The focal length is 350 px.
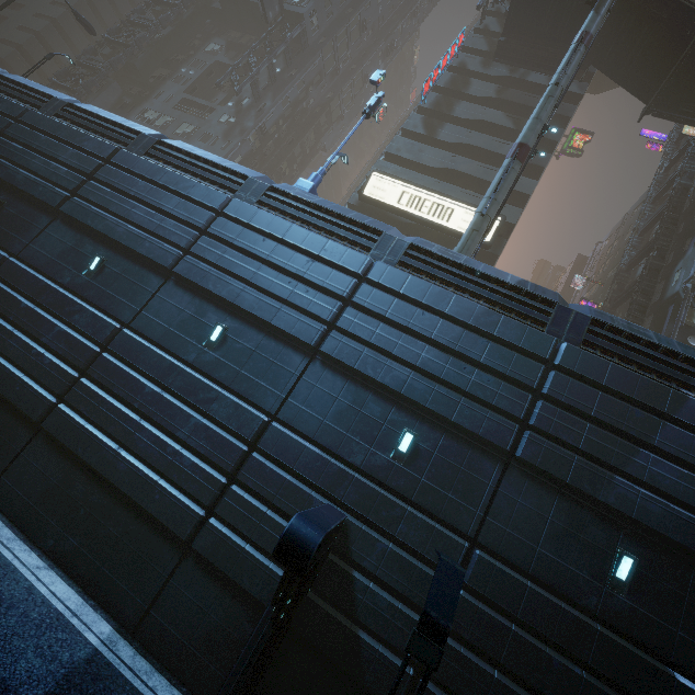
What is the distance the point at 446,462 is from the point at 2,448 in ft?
42.1

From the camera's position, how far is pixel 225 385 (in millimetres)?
10700

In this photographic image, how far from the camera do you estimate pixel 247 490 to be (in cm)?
933

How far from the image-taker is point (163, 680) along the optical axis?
7.82 meters

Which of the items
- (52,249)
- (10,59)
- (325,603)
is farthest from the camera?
(10,59)

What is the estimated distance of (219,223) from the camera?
493 inches

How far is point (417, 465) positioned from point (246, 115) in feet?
131

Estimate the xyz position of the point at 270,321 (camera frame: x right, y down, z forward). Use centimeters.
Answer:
(-239, -79, 1088)

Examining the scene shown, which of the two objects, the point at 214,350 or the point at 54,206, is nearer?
the point at 214,350

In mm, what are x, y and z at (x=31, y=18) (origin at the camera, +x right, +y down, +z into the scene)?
(-42448, -44208, 47250)

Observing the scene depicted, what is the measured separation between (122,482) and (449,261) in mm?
11691

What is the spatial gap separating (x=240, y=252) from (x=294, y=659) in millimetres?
11476

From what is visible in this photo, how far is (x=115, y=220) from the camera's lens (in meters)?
13.0

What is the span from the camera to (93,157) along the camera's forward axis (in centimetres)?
1473

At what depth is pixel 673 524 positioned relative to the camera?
7989 mm

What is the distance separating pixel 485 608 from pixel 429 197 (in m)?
24.8

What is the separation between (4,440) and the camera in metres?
10.5

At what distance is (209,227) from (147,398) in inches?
246

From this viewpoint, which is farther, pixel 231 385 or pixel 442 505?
pixel 231 385

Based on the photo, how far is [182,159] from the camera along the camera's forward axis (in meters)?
14.7

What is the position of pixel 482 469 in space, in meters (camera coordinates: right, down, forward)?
(3.47, 3.14, 8.98)

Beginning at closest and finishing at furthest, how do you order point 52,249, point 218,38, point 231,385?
1. point 231,385
2. point 52,249
3. point 218,38

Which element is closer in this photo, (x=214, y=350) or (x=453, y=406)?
(x=453, y=406)
